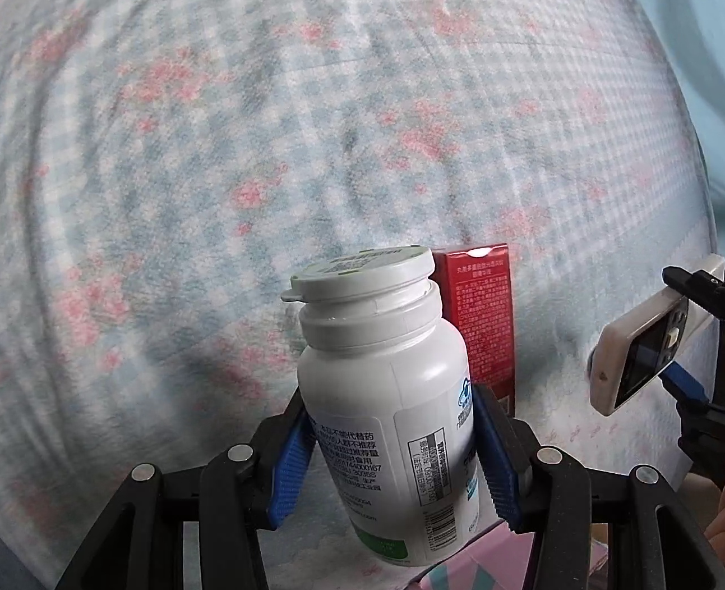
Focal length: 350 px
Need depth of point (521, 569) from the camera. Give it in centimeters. 18.5 cm.
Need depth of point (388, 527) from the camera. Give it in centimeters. 8.7 cm.
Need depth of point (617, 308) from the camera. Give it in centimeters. 26.0 cm.
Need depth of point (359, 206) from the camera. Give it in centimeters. 17.8 cm.
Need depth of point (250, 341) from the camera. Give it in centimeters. 16.3 cm.
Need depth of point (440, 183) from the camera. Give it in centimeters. 19.2 cm.
